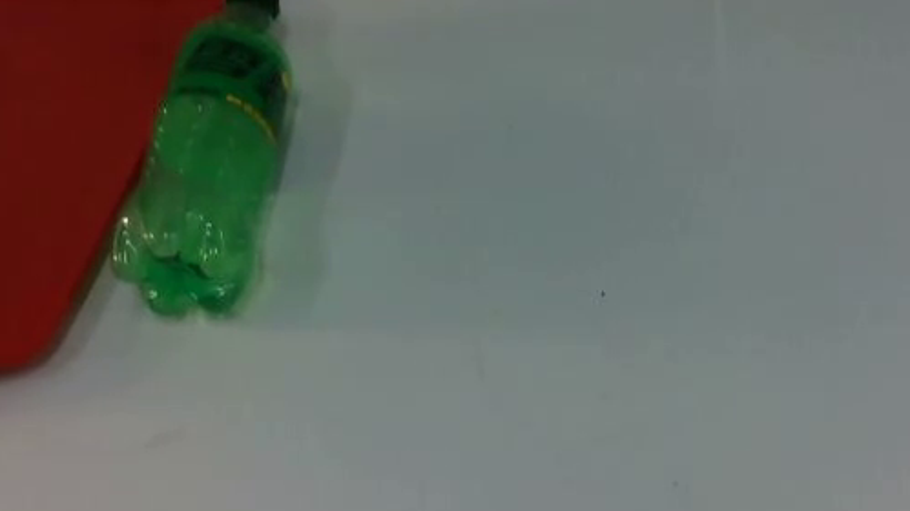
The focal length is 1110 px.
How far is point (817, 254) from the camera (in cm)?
54.7
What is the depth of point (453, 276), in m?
0.547
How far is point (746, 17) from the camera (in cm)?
68.0
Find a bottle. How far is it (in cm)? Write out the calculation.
Pixel: (192, 219)
Edges: (154, 131), (277, 158)
Size in the image = sqrt((277 - 154)^2 + (158 - 131)^2) = 126 px
True size ≈ 6.0 cm
Distance from the camera = focal length * true size / size in the image = 1110 * 6.0 / 126 = 52.9 cm
